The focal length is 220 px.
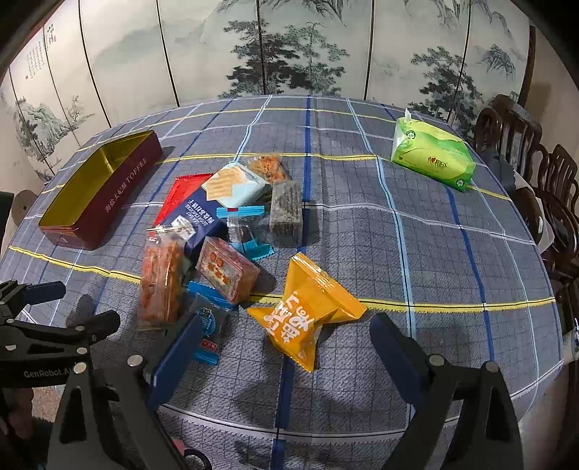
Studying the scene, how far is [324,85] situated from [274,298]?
1.051 m

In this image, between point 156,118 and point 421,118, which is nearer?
point 421,118

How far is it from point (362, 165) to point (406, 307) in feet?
0.674

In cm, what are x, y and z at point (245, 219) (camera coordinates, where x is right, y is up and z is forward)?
(-3.5, 2.7, 18.9)

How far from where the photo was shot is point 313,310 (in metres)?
0.138

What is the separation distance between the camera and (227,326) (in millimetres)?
166

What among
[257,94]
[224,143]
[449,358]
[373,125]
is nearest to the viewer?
[449,358]

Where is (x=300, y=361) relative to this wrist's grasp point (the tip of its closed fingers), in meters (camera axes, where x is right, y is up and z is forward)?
(0.010, -0.043, 0.014)

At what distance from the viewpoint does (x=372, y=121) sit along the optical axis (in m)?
0.391

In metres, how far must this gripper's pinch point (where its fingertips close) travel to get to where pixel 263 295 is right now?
0.056

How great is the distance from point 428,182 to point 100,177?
595 mm

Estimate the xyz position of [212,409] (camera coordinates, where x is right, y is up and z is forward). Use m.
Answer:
(-0.052, -0.113, 0.122)

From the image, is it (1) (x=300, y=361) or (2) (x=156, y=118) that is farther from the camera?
(2) (x=156, y=118)

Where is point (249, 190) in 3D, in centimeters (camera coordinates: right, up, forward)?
(-3.5, 5.8, 20.9)

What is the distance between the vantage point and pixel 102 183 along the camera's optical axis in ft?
1.031

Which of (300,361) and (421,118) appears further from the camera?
(421,118)

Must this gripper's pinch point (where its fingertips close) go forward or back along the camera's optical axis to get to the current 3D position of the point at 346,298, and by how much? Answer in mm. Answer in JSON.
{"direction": "forward", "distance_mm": 23}

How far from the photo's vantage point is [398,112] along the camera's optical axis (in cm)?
45.4

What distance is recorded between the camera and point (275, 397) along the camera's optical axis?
0.131 metres

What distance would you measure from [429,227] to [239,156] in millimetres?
277

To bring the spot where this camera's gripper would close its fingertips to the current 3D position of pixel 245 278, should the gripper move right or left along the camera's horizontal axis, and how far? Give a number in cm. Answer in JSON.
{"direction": "left", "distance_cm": 3.0}

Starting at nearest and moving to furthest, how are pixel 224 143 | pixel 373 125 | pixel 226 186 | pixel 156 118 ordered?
pixel 226 186 → pixel 224 143 → pixel 373 125 → pixel 156 118

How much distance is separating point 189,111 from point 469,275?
2.229 feet

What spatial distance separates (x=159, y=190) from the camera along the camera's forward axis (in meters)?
0.271

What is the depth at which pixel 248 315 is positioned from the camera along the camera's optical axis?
0.172m

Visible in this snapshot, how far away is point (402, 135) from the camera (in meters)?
0.260

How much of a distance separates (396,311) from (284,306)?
0.329ft
